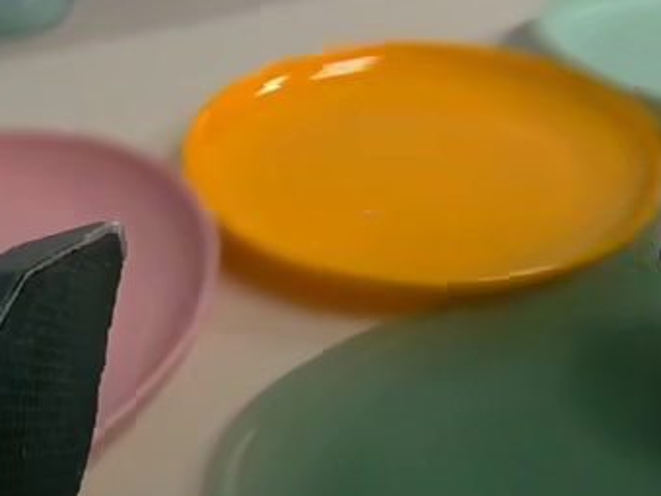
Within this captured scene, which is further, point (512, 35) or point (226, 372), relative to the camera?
point (512, 35)

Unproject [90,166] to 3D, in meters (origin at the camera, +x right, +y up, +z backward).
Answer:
(-0.095, 0.033, -0.303)

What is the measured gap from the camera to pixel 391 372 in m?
0.23

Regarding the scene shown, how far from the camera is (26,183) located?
0.30 metres

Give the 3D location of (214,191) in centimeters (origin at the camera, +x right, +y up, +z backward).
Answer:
(-4.4, 2.2, -29.0)

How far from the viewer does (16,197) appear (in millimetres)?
300

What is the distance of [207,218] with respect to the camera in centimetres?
26.3

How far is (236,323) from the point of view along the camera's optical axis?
251mm

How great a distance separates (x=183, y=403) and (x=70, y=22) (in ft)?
1.14

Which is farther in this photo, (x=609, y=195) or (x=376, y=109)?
(x=376, y=109)

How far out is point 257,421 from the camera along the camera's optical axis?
8.57 inches

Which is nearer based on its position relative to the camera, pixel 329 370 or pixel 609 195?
pixel 329 370

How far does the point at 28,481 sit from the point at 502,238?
22.6 centimetres

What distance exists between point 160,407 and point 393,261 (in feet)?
0.30

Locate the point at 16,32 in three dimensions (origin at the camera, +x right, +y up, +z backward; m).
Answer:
(-0.197, 0.135, -0.470)

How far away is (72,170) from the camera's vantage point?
0.30 meters

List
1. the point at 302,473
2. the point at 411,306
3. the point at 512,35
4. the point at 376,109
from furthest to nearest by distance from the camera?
the point at 512,35 > the point at 376,109 > the point at 411,306 > the point at 302,473

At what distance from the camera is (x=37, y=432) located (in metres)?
0.07

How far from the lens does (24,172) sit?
307 mm

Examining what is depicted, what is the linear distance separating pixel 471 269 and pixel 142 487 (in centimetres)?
12.6

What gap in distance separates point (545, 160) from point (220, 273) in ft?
0.48

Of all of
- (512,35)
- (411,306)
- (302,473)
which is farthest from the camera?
(512,35)

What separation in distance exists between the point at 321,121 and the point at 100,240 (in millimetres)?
271
